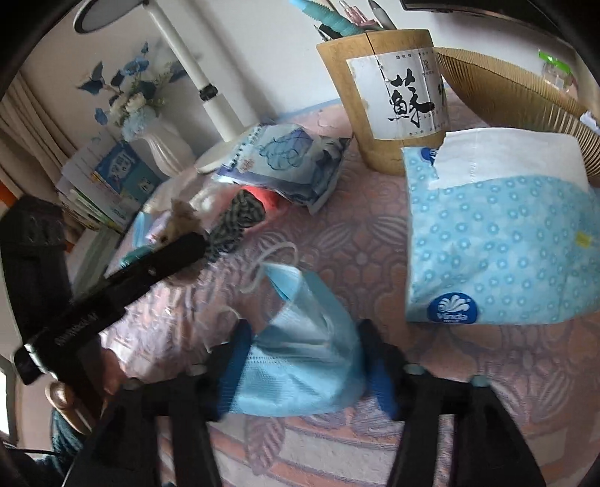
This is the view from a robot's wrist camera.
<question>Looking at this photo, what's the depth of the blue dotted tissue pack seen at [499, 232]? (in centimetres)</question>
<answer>Approx. 6.4 centimetres</answer>
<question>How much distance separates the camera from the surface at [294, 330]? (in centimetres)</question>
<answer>Approx. 9.1 centimetres</answer>
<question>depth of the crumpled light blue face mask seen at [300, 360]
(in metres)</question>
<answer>Approx. 0.088 metres</answer>
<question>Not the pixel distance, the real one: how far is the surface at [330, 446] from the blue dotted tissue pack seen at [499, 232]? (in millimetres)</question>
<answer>Approx. 128 millimetres</answer>
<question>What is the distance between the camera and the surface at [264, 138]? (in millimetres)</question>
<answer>Approx. 198 millimetres</answer>
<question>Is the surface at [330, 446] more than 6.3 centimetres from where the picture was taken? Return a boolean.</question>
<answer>True</answer>
